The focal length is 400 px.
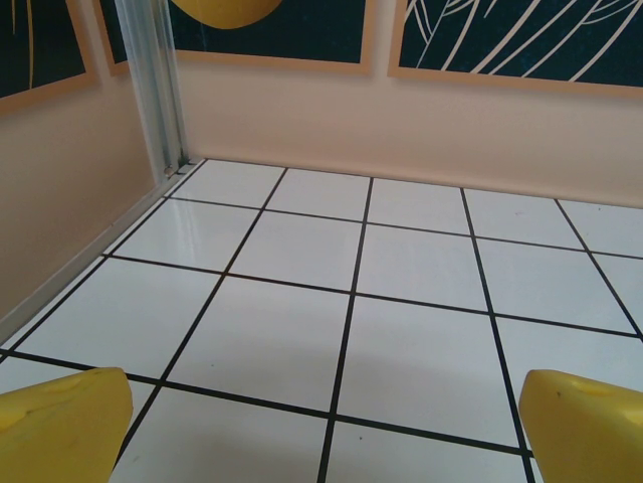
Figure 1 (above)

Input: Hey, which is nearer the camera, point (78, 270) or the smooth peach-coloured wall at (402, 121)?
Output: point (78, 270)
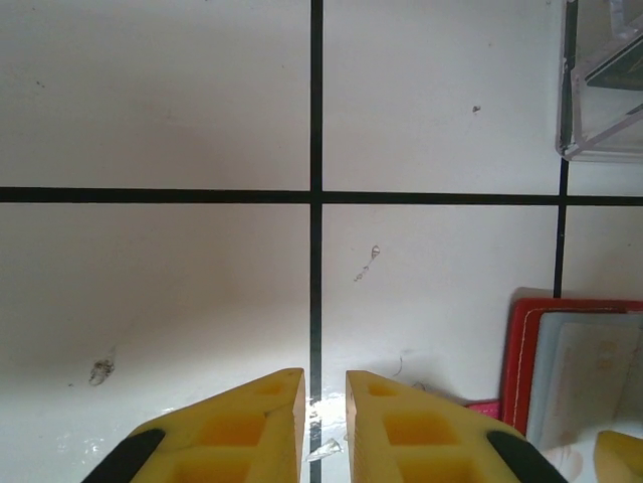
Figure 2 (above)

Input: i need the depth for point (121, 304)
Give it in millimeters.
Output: 111
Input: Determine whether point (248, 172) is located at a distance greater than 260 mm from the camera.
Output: no
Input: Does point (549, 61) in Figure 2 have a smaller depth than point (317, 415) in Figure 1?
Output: yes
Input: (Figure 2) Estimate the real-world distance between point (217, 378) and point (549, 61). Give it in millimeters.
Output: 160
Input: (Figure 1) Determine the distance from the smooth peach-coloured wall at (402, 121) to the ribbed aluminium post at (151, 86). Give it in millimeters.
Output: 285
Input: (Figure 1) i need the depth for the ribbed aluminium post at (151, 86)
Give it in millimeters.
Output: 441
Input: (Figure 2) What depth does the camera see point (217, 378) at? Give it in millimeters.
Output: 120
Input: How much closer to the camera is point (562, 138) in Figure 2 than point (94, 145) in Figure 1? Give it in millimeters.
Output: 232
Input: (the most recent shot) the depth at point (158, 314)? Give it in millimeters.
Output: 114
